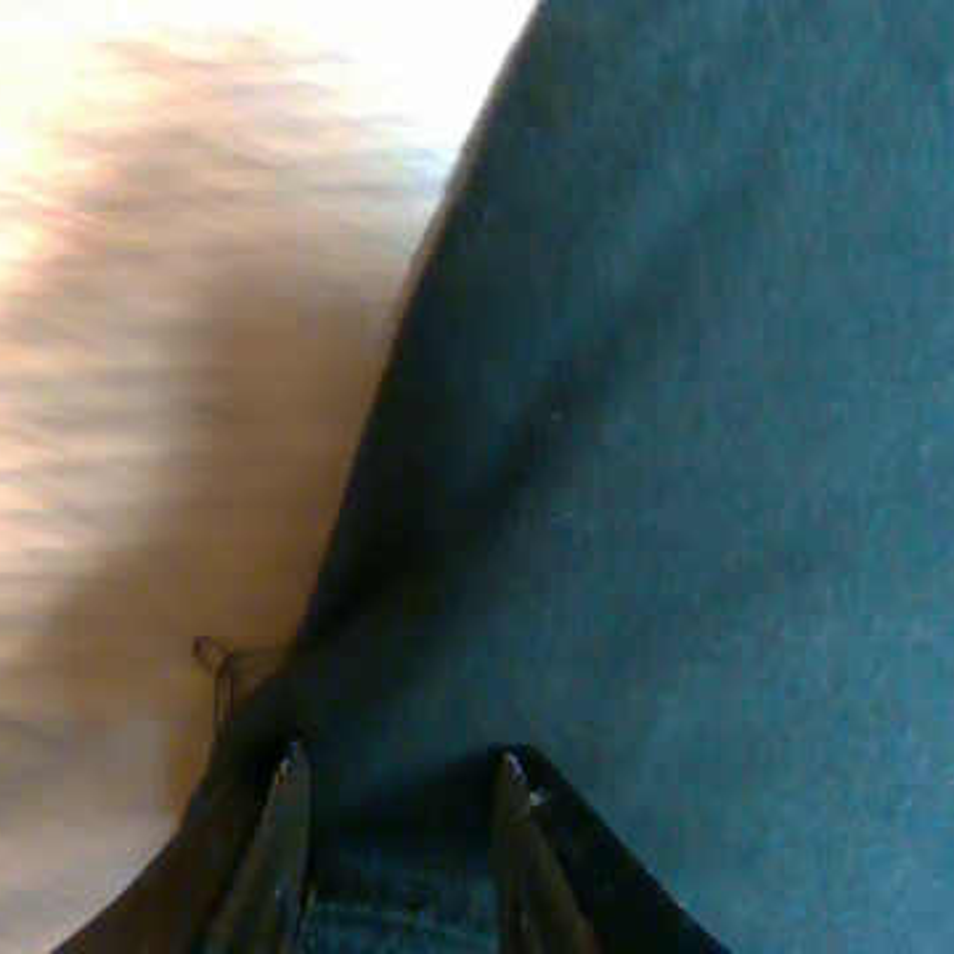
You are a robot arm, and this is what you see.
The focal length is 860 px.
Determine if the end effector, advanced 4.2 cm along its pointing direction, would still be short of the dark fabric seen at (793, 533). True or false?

false

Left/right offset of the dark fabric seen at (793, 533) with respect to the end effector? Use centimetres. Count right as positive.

+4.7

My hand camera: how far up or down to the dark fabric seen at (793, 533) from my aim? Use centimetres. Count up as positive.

+2.2

